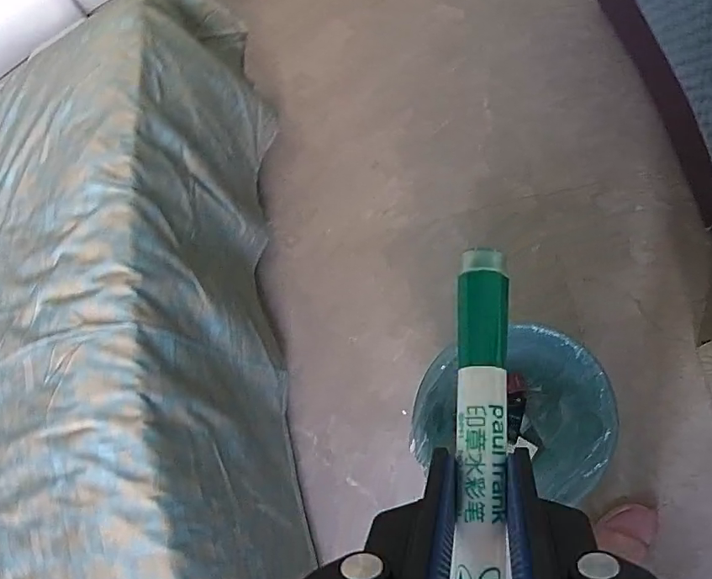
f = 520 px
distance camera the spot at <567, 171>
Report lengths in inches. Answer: I'd say 35.2 in.
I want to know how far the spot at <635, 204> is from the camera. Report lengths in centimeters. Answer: 84.3 cm or so.
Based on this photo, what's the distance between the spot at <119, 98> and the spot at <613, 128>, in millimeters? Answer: I get 865 mm.
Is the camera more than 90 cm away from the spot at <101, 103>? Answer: Nope
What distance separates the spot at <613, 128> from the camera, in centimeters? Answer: Depth: 90.0 cm.
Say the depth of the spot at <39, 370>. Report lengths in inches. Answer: Around 19.7 in.
